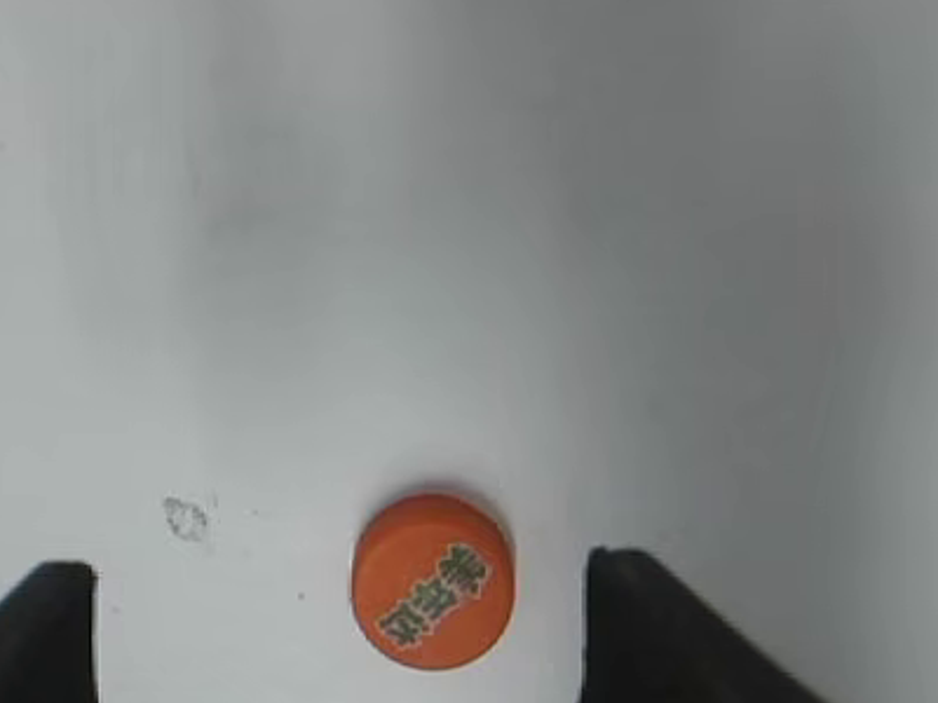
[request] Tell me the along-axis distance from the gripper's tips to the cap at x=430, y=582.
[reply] 2.7 in
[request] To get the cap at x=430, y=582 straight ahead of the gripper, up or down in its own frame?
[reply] Down
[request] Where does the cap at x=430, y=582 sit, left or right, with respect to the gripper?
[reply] Right
